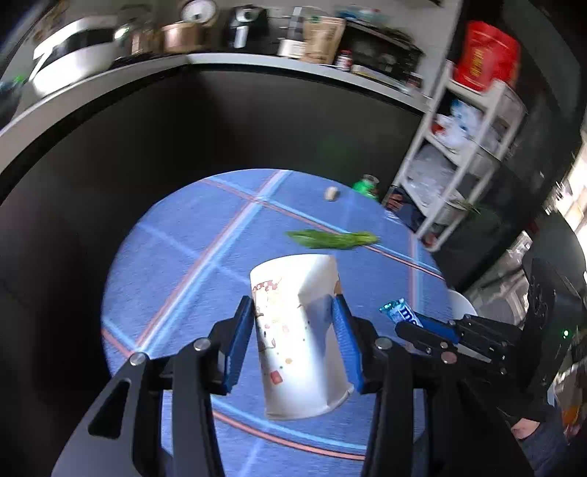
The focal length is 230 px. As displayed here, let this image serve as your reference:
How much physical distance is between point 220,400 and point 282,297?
0.167m

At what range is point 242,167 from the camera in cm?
110.9

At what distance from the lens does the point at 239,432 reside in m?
0.157

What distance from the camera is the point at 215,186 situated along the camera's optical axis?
1.291ft

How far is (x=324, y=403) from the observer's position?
0.270 feet

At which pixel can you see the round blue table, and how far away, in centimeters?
(175, 264), 26.9 centimeters

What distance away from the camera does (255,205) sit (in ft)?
1.249

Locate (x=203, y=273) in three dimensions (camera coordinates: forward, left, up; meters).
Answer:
(0.272, 0.119, -0.038)

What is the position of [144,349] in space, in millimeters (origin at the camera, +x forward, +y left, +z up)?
(186, 166, -116)

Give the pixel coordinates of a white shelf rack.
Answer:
(458, 147)

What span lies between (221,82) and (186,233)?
0.852 m

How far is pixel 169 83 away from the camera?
23.63 inches

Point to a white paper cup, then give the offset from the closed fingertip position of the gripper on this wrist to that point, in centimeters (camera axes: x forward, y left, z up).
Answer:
(297, 337), offset (-3.5, -0.1, -0.7)

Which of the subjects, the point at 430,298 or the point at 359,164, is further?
the point at 359,164

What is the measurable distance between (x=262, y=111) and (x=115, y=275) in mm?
946

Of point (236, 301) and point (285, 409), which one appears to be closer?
point (285, 409)

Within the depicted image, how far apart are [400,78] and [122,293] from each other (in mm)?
1541

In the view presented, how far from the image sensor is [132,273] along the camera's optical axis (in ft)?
0.791

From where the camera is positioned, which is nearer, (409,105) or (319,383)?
(319,383)

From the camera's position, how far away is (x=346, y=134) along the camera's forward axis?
3.389 feet
